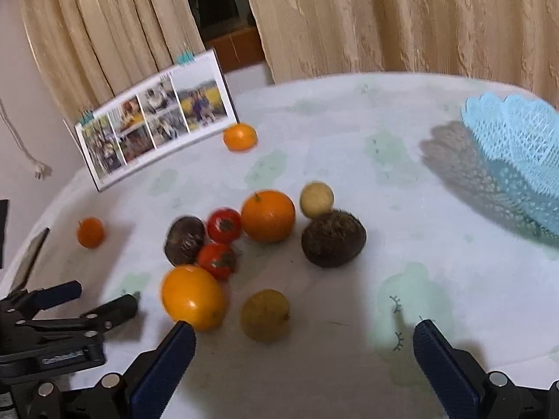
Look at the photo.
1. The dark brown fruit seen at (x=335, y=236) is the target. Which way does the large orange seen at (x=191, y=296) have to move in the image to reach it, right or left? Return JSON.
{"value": "right"}
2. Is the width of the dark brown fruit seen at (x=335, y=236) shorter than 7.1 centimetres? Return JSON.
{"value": true}
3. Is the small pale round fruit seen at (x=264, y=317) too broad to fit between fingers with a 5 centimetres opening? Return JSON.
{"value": false}
